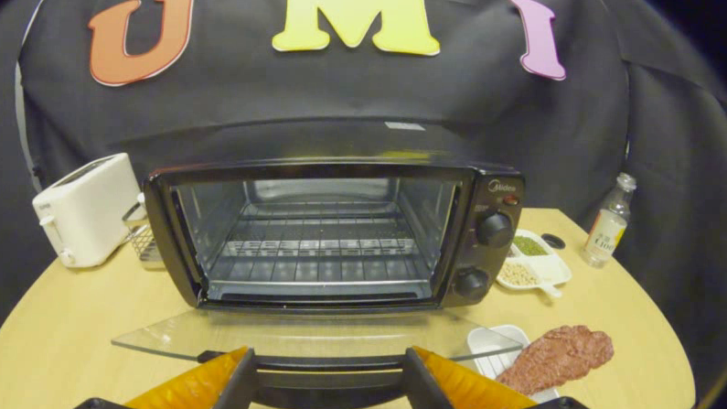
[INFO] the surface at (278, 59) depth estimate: 52 centimetres
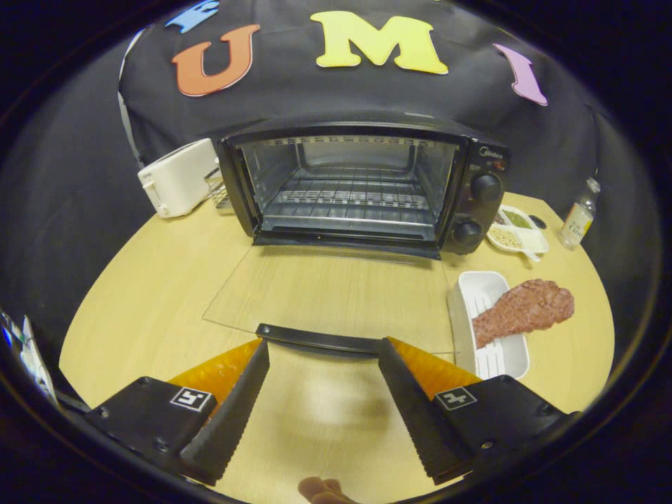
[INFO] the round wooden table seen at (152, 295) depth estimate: 29 centimetres
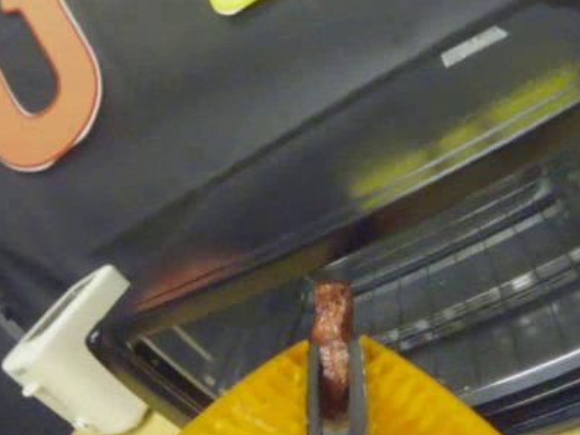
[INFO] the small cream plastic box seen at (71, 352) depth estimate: 46 centimetres
